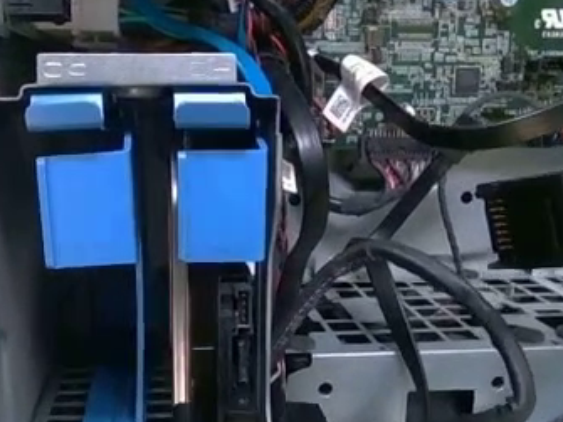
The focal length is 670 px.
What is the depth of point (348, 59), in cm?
20.3
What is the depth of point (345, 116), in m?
0.205
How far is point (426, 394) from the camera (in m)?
0.221
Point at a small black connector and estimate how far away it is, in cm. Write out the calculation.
Location: (536, 214)
Opposite edges: (529, 177), (543, 266)
Size in pixels = √((543 − 529)² + (266 − 177)²) = 90 px
Actual size ≈ 1.4 cm
Depth = focal length × actual size / size in pixels = 670 × 1.4 / 90 = 10.4 cm
